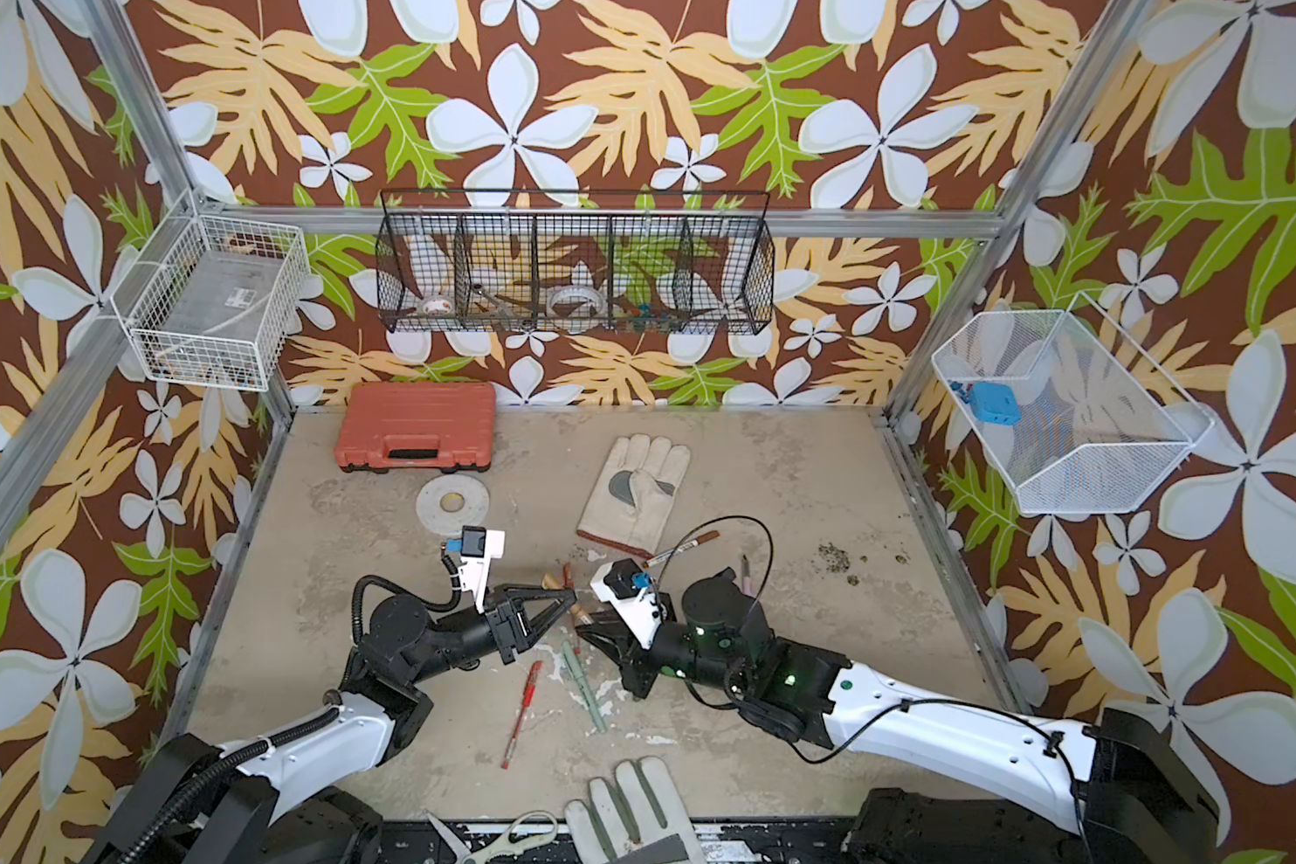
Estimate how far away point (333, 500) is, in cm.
109.4
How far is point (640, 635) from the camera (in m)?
0.658
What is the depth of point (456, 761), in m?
0.836
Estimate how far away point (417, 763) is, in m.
0.833
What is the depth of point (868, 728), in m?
0.516
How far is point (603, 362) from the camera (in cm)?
117.9
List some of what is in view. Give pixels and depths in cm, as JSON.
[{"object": "white tape roll in basket", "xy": [575, 304], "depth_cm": 110.3}, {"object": "red gel pen", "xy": [536, 669], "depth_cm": 90.6}, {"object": "red plastic tool case", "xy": [431, 426], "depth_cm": 116.3}]
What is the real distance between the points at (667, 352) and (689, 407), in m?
0.157
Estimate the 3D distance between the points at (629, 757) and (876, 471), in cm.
68.7
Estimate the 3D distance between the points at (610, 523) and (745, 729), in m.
0.370
